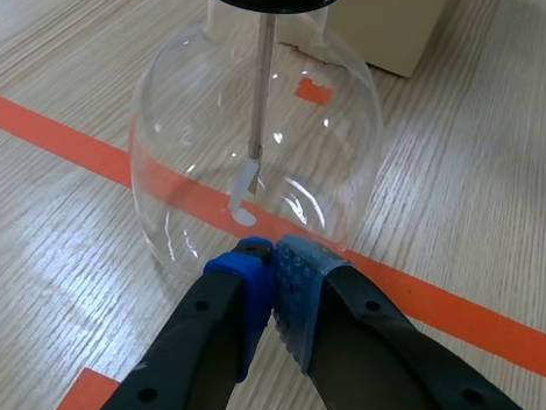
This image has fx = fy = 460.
A string stretched from the point at (x=512, y=333) to the point at (x=1, y=310) would measure 21.1 centimeters.
In this image, the depth of the point at (x=522, y=80) is roughly 32.1 centimeters.
The point at (x=512, y=333) appears at a camera distance of 19.6 centimeters.
The difference in camera distance, the point at (x=56, y=58) minus the point at (x=104, y=320), is 10.2 centimeters.
The point at (x=263, y=298) and the point at (x=455, y=54) differ in depth, and the closer of them is the point at (x=263, y=298).
The vector from the point at (x=104, y=320) to the point at (x=522, y=80) has a length of 30.2 centimeters.
The depth of the point at (x=1, y=310) is 17.2 centimeters.
